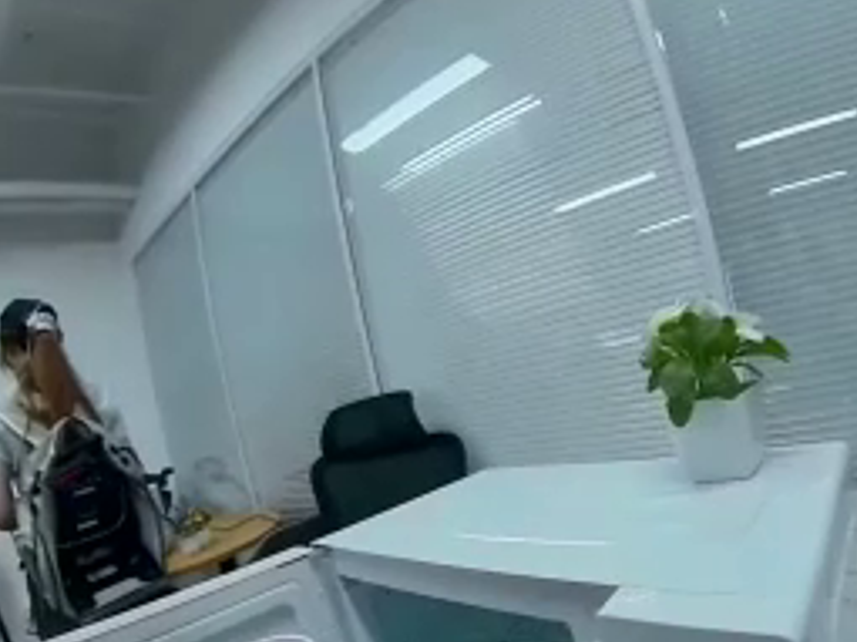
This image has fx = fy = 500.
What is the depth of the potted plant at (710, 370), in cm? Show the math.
Actual span ≈ 12.4 cm
Opposite edges: (686, 468), (725, 315)
Span in the image = √((725 − 686)² + (468 − 315)²) = 158 px
Depth = focal length × actual span / span in the image = 500 × 12.4 / 158 = 39.2 cm
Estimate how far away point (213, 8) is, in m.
2.000
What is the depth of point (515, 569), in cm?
32.5
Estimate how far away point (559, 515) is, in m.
0.422
